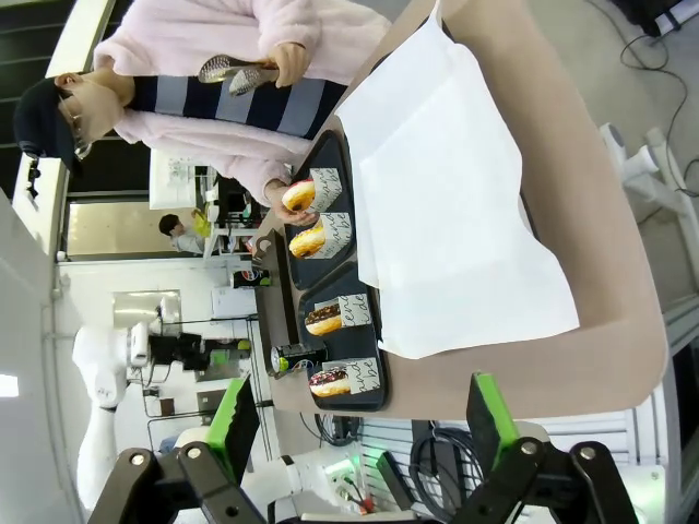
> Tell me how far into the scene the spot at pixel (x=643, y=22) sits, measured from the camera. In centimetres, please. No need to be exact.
Around 76 centimetres
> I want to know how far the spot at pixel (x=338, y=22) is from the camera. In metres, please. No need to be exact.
Around 0.66 metres
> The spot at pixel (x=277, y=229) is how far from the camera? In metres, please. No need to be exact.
Around 0.97 metres
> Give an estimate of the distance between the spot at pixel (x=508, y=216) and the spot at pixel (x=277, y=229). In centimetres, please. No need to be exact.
Around 70 centimetres
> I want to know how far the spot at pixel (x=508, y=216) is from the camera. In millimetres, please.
Around 351 millimetres
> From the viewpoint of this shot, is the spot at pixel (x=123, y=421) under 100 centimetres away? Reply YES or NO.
NO
